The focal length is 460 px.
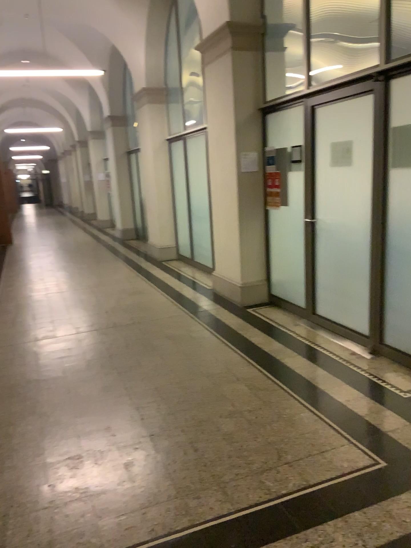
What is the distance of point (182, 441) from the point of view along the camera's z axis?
2.66 m

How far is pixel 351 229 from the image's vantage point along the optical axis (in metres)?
3.75

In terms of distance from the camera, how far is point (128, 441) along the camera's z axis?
2.68m

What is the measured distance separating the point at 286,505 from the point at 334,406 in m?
0.96

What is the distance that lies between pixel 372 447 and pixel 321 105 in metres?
2.75

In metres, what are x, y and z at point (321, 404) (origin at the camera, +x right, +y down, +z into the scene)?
(0.76, 0.89, 2.97)

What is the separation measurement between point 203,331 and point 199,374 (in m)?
0.96

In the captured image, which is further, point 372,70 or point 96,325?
point 96,325

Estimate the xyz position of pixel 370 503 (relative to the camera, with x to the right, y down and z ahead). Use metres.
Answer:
(0.76, 1.08, 2.10)

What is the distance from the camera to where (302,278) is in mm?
4492

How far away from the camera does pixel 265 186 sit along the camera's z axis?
4.89 m

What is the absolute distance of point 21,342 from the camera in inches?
173

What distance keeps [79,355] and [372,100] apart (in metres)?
3.14

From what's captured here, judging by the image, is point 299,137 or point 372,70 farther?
point 299,137

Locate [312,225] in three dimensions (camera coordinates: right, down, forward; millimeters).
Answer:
(998, -399, 4219)

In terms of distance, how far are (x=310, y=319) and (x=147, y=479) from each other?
101 inches

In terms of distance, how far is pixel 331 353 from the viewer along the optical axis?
376cm

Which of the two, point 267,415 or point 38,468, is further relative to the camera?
point 267,415

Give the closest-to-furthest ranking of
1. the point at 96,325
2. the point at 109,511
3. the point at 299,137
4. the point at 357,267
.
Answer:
the point at 109,511, the point at 357,267, the point at 299,137, the point at 96,325

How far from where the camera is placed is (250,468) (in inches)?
93.5

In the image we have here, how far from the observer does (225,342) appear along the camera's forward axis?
417cm

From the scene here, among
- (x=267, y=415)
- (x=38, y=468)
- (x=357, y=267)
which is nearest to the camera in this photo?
(x=38, y=468)

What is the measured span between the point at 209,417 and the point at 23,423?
47.2 inches
